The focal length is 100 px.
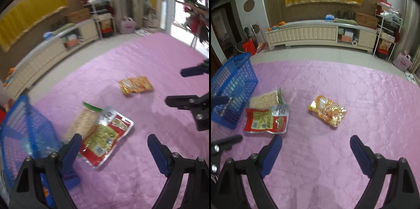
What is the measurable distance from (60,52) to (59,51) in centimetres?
1.9

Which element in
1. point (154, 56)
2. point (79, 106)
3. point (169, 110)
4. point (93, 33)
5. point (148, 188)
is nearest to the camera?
point (148, 188)

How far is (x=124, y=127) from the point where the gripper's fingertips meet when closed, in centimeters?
9.3

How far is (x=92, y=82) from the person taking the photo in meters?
0.315

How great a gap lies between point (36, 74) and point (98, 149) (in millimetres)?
1475

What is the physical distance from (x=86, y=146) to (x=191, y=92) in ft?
1.109

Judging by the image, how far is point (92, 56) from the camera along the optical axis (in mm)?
1166

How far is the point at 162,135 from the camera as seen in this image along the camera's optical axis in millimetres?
188

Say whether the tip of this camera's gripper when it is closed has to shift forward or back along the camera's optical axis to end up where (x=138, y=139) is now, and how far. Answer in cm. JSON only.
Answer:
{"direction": "forward", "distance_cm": 7.0}

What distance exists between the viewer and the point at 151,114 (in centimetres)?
22.0

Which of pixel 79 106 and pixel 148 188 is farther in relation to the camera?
pixel 79 106

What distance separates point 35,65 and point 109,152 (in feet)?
4.806

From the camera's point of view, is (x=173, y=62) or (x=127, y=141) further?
(x=173, y=62)

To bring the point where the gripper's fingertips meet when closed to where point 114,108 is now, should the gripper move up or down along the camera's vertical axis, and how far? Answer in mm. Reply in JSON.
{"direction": "up", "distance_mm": 29}

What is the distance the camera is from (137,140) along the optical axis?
199mm

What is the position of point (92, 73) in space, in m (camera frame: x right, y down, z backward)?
(-0.045, -0.111, -0.339)

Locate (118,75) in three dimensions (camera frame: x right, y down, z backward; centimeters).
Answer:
(4.4, -9.2, -30.5)

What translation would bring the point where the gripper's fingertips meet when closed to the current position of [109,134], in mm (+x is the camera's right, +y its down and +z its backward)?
(-2, 28, -86)

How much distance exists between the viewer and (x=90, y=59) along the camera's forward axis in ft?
3.711

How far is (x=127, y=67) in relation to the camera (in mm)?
316

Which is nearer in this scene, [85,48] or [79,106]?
[79,106]

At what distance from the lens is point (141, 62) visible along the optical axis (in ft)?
1.035

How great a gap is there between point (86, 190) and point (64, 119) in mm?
203

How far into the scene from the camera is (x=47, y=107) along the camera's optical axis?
31.2 centimetres

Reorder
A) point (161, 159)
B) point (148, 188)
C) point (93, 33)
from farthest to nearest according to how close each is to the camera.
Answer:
point (93, 33), point (148, 188), point (161, 159)

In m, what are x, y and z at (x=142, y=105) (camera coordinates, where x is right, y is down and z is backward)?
(0.097, 0.001, -0.238)

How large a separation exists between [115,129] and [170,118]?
140 mm
